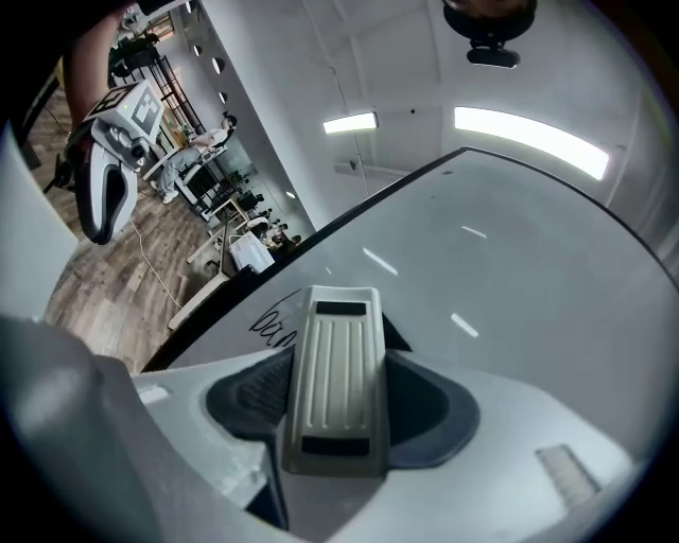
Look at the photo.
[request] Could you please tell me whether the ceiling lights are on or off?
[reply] On
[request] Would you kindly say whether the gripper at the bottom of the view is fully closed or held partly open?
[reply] Held partly open
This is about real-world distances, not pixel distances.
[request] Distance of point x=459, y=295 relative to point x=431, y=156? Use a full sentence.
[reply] In the real scene, point x=431, y=156 and point x=459, y=295 are separated by 3.016m, point to point.
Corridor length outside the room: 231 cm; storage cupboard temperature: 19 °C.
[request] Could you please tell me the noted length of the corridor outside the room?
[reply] 231 cm
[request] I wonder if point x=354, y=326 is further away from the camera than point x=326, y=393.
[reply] yes
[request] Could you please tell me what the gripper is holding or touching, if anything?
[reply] A pale, ribbed oblong object
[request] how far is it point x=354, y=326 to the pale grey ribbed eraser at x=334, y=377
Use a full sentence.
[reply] As the crow flies, point x=354, y=326 to the pale grey ribbed eraser at x=334, y=377 is 0.031m.
